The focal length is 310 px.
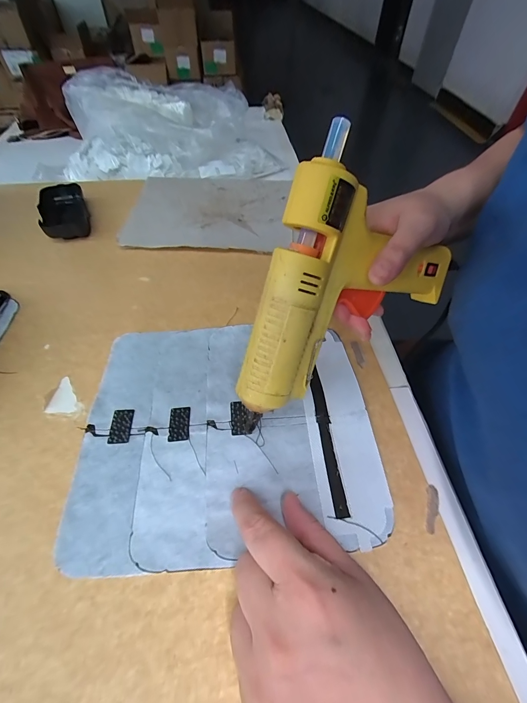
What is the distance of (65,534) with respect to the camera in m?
0.205

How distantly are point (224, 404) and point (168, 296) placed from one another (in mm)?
157

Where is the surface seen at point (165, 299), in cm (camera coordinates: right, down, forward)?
(-10.9, -5.7, 34.5)

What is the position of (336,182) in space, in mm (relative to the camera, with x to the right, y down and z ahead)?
(42, -98, 181)

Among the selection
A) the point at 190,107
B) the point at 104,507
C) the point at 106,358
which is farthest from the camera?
the point at 190,107

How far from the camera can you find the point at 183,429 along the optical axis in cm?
24.6

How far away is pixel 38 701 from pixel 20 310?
0.316 meters

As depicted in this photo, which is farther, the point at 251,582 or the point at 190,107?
the point at 190,107

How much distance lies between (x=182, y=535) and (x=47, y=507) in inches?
3.84

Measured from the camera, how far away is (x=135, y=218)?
42.6cm

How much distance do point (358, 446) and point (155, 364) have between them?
0.192 metres

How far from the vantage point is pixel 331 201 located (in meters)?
0.183

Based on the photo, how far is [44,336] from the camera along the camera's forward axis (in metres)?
0.312

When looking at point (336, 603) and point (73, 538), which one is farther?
point (73, 538)

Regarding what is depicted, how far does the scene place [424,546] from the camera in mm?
206

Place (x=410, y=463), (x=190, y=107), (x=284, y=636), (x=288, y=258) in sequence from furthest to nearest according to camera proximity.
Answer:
(x=190, y=107)
(x=410, y=463)
(x=288, y=258)
(x=284, y=636)

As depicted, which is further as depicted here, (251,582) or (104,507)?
(104,507)

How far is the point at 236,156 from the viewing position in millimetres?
642

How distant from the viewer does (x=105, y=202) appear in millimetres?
461

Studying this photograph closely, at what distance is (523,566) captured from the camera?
0.175 meters

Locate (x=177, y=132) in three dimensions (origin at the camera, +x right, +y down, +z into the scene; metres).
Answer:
(-0.157, -0.403, 0.573)

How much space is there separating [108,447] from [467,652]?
0.260 meters

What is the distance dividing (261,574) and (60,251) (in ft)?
1.378
